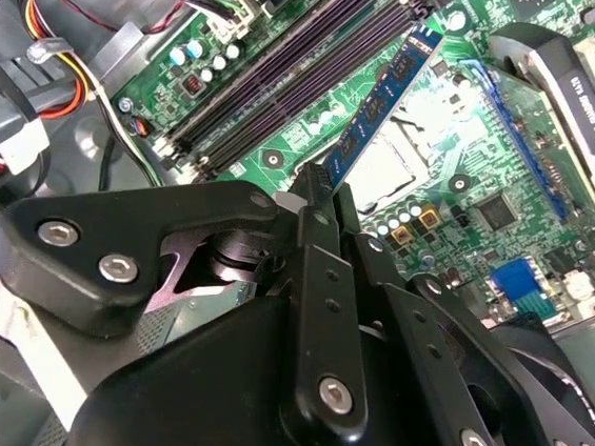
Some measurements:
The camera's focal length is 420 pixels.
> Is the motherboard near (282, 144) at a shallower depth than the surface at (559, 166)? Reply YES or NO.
NO
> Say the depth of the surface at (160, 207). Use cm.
Depth: 9.2 centimeters.
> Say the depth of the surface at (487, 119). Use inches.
8.6 inches.
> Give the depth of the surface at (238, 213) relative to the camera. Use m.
I'd say 0.106 meters.
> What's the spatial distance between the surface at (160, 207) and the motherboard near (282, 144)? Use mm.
About 148 millimeters.
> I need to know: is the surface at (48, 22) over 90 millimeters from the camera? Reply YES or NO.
YES
